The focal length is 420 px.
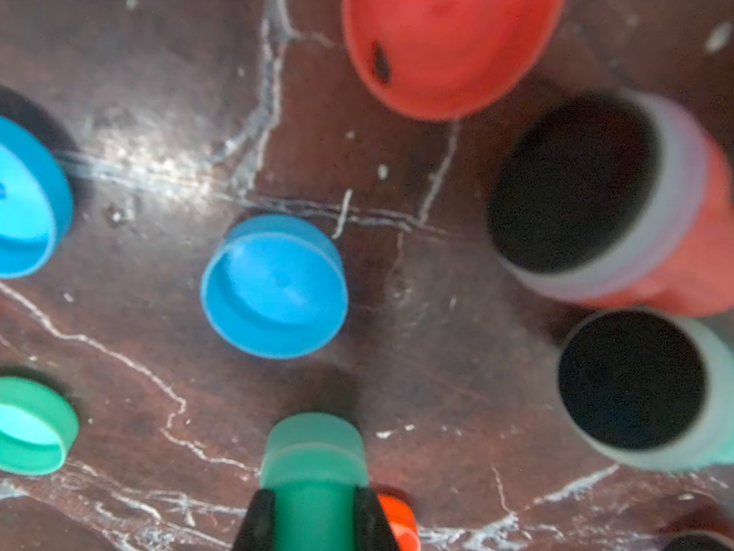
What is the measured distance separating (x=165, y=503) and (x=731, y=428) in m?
0.135

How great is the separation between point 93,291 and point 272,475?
54 millimetres

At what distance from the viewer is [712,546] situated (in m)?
0.131

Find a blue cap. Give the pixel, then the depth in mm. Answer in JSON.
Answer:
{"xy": [275, 285], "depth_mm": 80}

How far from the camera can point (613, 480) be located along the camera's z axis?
125 millimetres

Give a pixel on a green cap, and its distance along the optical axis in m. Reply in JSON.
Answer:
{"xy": [15, 425], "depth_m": 0.097}

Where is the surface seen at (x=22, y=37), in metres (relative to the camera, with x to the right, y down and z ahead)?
(-0.052, -0.033, 0.056)

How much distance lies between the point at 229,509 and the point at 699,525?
0.465 feet

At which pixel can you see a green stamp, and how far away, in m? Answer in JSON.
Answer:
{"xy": [313, 486], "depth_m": 0.087}

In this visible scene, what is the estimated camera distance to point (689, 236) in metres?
0.053

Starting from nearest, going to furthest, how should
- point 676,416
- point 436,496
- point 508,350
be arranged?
point 676,416
point 508,350
point 436,496

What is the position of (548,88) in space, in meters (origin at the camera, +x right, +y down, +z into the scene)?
(0.027, -0.027, 0.068)

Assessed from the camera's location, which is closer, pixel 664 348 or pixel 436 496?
pixel 664 348

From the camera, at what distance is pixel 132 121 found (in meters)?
0.063

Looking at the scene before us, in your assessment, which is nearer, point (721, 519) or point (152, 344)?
point (152, 344)

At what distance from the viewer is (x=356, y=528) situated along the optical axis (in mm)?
78

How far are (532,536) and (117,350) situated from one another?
13.4 centimetres

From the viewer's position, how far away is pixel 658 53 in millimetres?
66

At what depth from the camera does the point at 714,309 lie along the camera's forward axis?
0.072 metres

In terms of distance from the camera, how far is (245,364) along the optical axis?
9.4 cm
